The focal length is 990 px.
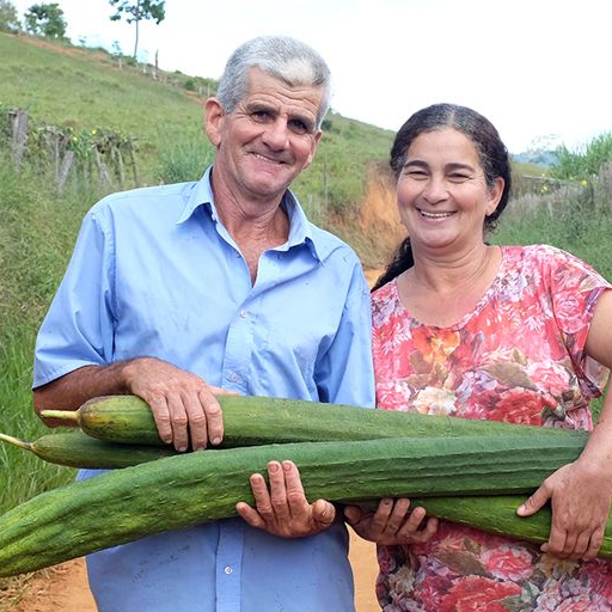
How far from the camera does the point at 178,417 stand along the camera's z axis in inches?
87.1

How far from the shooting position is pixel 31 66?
53625mm

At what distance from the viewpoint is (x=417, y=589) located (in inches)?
99.3

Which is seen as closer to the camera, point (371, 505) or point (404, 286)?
point (371, 505)

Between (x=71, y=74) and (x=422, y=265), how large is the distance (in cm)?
5502

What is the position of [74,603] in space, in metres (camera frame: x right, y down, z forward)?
(-1.26, 1.62, 5.34)

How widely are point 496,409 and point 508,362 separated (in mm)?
124

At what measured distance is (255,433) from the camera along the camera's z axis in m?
2.29

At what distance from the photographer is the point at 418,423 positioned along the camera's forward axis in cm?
236

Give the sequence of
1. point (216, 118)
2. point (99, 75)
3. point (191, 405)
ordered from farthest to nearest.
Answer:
point (99, 75)
point (216, 118)
point (191, 405)

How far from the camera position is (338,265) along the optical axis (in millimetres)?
2683

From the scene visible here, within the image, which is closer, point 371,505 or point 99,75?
point 371,505

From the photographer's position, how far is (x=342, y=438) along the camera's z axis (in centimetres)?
233

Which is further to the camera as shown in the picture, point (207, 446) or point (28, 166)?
point (28, 166)

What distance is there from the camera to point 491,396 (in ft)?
8.21

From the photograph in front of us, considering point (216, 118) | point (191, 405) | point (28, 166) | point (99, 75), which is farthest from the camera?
point (99, 75)

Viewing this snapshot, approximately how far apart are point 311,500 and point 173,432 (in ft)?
1.15

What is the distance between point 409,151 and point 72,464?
122 centimetres

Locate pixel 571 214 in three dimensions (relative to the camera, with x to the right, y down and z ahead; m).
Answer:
(4.45, -1.53, 16.40)

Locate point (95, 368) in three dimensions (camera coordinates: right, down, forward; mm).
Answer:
(-514, 154, 2427)

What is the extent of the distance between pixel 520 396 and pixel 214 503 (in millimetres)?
828

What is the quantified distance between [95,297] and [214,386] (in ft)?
1.24

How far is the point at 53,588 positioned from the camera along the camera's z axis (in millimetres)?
5510
